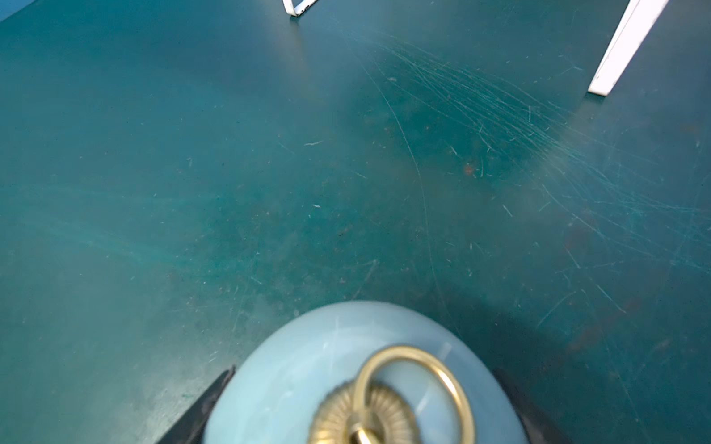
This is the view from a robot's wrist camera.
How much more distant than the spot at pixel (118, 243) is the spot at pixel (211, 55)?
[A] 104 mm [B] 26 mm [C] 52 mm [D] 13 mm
A
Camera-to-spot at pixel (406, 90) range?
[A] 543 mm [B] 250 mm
B
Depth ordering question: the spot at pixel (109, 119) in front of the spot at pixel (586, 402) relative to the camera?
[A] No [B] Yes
A
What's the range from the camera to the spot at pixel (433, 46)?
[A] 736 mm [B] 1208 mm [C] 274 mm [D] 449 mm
C
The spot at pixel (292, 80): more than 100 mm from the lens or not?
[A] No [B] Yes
B
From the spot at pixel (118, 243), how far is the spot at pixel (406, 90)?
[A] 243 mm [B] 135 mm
A
